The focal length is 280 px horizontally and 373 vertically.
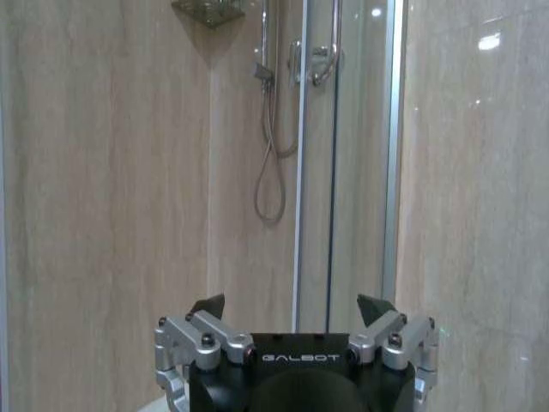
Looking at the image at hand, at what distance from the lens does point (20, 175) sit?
816 mm

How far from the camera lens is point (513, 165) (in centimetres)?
68.7

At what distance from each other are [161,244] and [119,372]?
1.313 feet

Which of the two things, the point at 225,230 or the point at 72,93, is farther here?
the point at 225,230

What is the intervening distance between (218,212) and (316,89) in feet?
2.826

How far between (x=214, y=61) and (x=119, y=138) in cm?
52.6

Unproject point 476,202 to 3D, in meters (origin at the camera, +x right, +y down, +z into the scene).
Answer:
(0.523, -0.015, 0.734)

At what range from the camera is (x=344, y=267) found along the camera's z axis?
3.039 ft

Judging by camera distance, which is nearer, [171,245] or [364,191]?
[364,191]

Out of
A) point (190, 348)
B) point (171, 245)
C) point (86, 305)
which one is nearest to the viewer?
point (190, 348)

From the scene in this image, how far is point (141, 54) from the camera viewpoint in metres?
1.091

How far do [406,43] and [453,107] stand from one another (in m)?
0.198

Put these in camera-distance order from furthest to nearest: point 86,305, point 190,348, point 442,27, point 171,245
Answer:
point 171,245 → point 86,305 → point 442,27 → point 190,348

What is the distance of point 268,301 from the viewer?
44.98 inches

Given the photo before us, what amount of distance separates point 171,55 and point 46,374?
98.7 cm

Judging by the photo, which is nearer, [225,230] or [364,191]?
[364,191]

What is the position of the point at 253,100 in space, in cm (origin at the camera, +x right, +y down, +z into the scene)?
(-10.7, -34.7, 118.4)

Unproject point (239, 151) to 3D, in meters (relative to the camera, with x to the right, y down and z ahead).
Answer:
(-0.172, -0.193, 1.233)

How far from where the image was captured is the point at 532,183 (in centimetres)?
66.8

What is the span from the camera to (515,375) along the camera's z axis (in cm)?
69.6

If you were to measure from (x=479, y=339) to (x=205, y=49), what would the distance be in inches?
52.88

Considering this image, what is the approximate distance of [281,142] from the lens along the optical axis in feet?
3.611

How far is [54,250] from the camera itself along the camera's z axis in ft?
2.934
